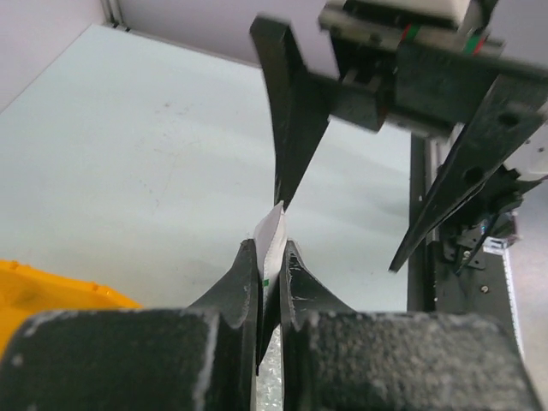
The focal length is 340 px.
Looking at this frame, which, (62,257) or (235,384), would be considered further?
(62,257)

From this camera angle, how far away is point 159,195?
20.48 inches

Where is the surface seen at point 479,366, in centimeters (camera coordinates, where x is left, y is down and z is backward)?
(-1.9, 1.5, -3.1)

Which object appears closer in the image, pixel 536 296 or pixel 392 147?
pixel 536 296

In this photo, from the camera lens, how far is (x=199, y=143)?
58.8 centimetres

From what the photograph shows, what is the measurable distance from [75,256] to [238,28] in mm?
540

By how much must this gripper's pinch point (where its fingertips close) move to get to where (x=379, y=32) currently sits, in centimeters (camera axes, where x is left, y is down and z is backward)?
(-5.0, -10.0, -0.6)

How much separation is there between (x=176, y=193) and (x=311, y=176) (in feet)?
0.75

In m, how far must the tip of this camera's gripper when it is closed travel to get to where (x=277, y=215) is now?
0.01

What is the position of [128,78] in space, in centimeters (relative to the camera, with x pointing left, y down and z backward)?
(28.9, -25.3, -64.7)

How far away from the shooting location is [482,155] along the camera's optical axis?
151mm

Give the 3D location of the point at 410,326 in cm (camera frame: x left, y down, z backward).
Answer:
(-1.3, 1.2, -3.4)

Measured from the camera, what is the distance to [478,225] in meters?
0.54

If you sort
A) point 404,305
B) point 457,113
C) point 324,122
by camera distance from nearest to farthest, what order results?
point 457,113, point 324,122, point 404,305

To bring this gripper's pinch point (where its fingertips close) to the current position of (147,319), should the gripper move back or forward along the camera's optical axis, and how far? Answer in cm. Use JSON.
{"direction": "back", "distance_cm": 11.5}

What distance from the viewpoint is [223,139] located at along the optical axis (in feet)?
1.97

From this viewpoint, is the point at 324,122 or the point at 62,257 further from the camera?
the point at 62,257

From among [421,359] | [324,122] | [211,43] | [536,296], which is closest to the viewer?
[421,359]

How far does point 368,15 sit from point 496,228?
51.4 cm

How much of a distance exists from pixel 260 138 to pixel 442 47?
0.49 meters

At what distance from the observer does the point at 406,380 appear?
0.099 ft

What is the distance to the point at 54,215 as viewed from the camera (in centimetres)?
47.6

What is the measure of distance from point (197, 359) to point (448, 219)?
0.60 m

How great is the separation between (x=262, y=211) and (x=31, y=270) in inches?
12.07

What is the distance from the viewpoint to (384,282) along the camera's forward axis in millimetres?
500

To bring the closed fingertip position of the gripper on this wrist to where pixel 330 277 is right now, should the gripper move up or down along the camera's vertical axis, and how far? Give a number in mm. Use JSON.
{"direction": "down", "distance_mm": 85}

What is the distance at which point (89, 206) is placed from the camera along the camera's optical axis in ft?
1.61
